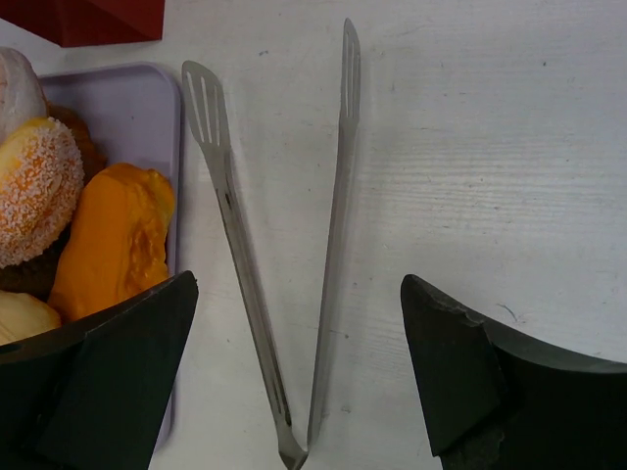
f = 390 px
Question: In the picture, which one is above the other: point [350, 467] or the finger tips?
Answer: The finger tips appear above point [350, 467] in the picture.

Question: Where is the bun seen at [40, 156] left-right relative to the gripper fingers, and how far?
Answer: That's 17.0 cm left.

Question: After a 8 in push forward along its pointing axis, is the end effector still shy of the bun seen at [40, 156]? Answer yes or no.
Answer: No.

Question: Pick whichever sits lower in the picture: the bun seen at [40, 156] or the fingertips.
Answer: In the picture, the fingertips appear lower than the bun seen at [40, 156].

